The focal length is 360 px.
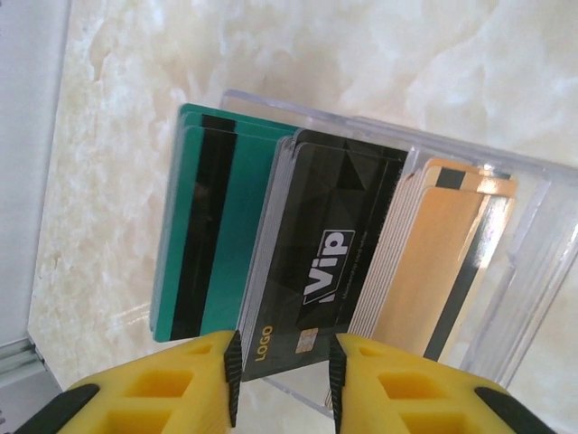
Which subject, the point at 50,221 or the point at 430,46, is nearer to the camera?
the point at 430,46

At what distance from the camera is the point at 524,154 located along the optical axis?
0.13m

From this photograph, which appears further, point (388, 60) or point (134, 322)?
point (134, 322)

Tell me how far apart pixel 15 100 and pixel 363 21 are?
1.146ft

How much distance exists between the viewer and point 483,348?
14.0 centimetres

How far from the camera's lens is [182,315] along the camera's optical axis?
0.455ft

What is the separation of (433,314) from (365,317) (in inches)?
1.05

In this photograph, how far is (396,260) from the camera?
0.10m

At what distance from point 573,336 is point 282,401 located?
0.489 feet

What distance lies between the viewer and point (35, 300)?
42.3 centimetres

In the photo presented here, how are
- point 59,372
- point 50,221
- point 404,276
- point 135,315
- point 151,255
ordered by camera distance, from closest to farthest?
point 404,276, point 151,255, point 135,315, point 50,221, point 59,372

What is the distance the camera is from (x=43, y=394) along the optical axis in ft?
1.58

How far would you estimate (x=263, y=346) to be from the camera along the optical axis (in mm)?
127

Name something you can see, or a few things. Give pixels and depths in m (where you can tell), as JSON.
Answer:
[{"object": "cards", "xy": [316, 253], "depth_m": 0.123}, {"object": "clear tray", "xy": [533, 272]}]

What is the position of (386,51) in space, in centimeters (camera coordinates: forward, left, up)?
(15.2, -4.5, 7.2)

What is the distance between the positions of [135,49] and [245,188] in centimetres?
19.0

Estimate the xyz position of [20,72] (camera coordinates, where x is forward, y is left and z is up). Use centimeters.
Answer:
(33.2, 24.8, 13.9)

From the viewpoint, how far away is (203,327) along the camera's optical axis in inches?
5.71
